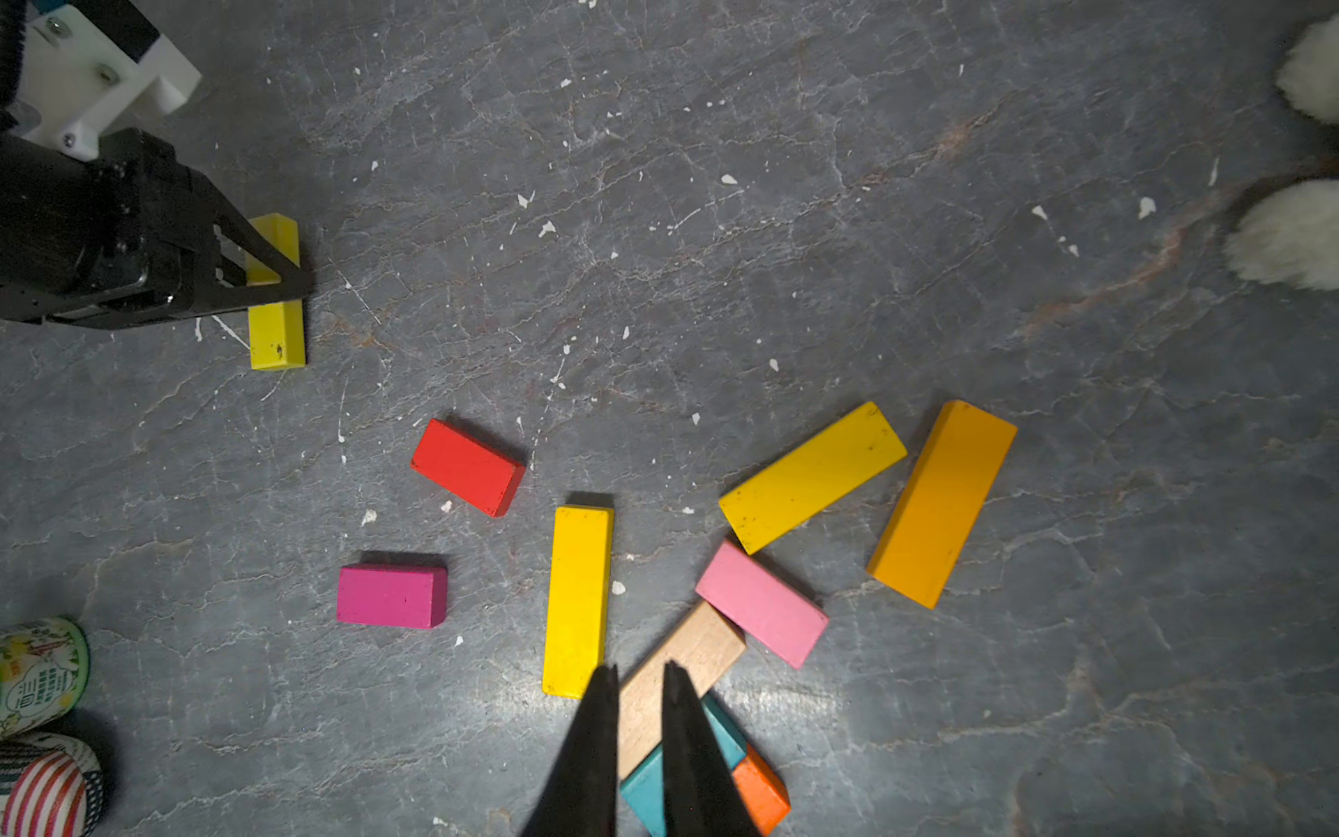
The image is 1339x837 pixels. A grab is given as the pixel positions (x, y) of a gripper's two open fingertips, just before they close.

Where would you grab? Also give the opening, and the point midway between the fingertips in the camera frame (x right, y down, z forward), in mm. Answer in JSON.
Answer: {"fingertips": [[537, 590], [629, 601]], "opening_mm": 53, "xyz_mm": [-37, 91, 259]}

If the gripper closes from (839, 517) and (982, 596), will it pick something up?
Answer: Yes

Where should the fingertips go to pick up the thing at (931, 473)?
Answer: [[885, 488], [976, 531]]

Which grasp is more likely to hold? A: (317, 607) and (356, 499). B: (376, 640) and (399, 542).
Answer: B

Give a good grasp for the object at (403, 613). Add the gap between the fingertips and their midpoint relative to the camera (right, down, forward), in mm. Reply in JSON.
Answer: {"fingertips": [[395, 641], [401, 544]], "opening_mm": 51, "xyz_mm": [-147, 95, 275]}

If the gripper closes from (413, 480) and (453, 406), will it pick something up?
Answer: Yes

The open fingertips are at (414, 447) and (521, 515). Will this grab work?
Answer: Yes

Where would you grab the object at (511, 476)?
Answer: [[453, 509], [493, 425]]

